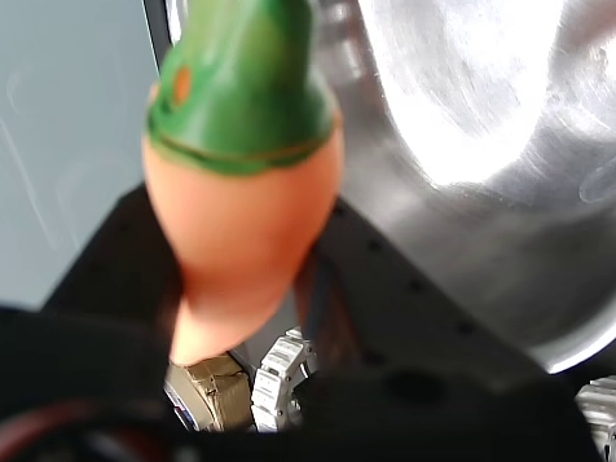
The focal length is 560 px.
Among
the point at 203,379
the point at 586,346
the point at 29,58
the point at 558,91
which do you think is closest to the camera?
the point at 586,346

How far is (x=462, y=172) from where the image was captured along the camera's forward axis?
26.8cm

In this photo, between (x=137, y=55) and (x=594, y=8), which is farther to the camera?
(x=137, y=55)

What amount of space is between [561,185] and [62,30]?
0.358m

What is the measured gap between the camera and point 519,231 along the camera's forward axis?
247 mm

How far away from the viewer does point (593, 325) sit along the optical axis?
0.457 feet

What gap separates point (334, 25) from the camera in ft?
0.867

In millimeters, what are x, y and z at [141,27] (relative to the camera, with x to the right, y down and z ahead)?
(-134, -164, 413)

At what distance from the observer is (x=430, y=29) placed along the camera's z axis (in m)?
0.243

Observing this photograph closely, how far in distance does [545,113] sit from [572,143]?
1.8 centimetres

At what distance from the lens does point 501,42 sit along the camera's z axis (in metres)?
0.222

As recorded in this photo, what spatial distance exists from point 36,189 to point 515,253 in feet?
1.184

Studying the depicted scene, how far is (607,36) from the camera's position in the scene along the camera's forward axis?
0.185 m

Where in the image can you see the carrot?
(240, 146)

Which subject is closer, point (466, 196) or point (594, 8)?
point (594, 8)

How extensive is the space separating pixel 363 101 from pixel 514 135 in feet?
0.265

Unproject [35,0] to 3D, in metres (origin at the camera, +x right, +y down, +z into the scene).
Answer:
(-0.203, -0.171, 0.346)

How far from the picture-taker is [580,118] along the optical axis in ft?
0.694
